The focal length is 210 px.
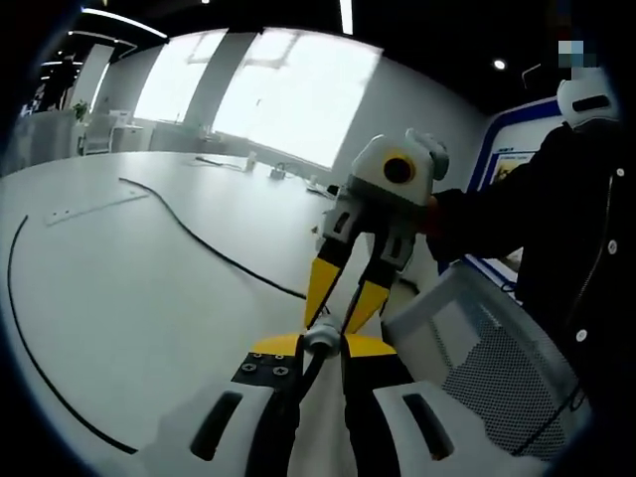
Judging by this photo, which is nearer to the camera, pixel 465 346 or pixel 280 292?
pixel 465 346

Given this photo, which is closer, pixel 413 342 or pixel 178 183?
pixel 413 342

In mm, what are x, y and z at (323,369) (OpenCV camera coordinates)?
(2, 143, 201)

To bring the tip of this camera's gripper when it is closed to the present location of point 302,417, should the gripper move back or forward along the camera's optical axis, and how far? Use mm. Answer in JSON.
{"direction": "forward", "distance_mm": 21}

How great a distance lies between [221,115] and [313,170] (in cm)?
152.9

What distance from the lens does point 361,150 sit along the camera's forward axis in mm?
2122

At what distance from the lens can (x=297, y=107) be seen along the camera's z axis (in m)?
2.11

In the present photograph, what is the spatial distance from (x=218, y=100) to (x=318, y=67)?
54.81 inches

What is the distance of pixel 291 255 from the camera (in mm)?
425

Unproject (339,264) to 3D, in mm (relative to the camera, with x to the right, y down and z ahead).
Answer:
(14, 19, 160)

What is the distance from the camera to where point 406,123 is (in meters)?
1.95

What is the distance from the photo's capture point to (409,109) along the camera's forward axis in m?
1.89

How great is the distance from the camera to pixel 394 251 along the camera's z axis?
0.570ft

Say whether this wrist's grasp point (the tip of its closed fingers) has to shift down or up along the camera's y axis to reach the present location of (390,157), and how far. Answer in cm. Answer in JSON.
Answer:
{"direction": "up", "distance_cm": 12.7}

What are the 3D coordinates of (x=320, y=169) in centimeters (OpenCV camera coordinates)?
(-1.3, -78.8, 225.2)

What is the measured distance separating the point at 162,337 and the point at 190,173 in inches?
29.28

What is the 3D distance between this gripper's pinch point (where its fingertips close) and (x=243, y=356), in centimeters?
11.9

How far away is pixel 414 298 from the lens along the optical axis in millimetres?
305

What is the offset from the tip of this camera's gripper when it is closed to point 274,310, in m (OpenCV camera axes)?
(-0.065, 0.034, 0.146)

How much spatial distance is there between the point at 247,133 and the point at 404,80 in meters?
2.03

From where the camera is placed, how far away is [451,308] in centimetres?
24.4

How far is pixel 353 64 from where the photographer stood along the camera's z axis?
1.86m

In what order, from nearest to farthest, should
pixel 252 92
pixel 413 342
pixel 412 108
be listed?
pixel 413 342
pixel 412 108
pixel 252 92

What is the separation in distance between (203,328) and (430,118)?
263.5 cm

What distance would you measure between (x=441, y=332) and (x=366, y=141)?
2.23 meters

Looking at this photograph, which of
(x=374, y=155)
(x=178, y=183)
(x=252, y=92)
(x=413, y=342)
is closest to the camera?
(x=374, y=155)

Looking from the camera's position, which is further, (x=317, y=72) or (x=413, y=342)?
(x=317, y=72)
